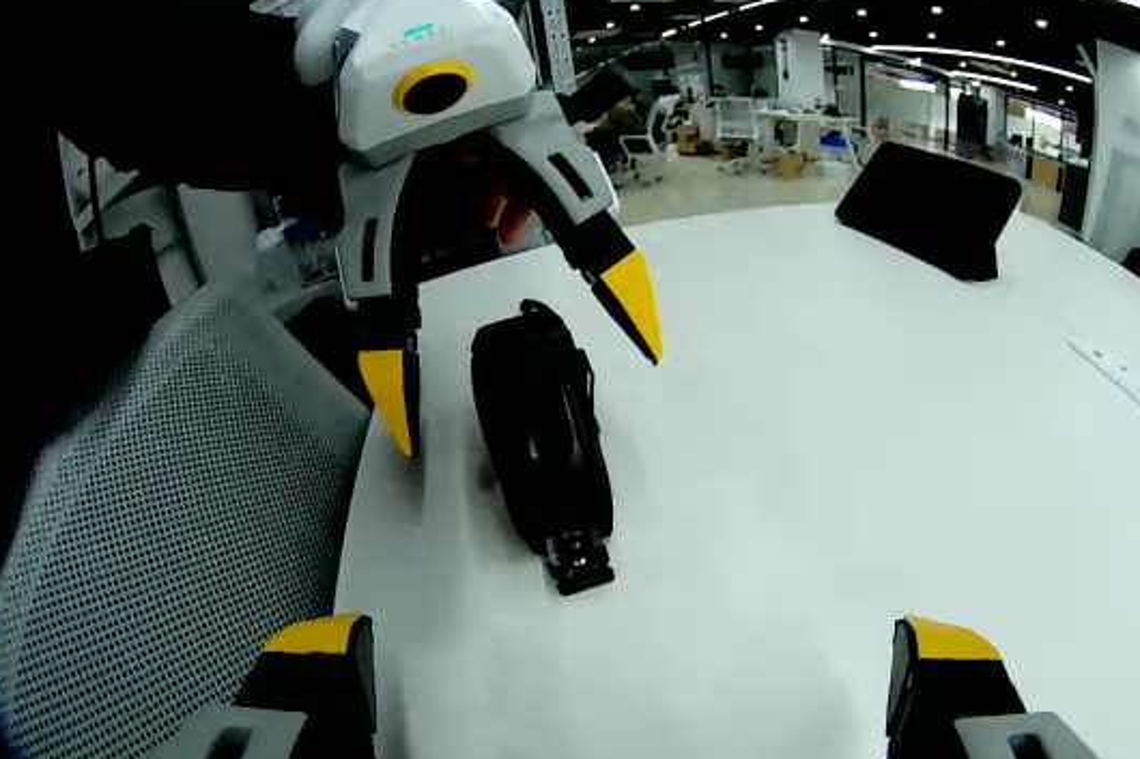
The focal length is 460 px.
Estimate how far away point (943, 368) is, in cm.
26.7
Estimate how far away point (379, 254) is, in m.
0.163
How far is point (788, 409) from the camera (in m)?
0.251
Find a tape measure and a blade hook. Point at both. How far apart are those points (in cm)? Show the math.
Tape measure: pixel (543, 416), depth ≈ 17.2 cm
Blade hook: pixel (579, 562), depth ≈ 17.5 cm
Difference in the image plane ≈ 6.1 cm
Depth difference = 17.5 - 17.2 = 0.3 cm
Distance = √(difference in the image plane² + depth difference²) = √(6.1² + 0.3²) = 6.1 cm
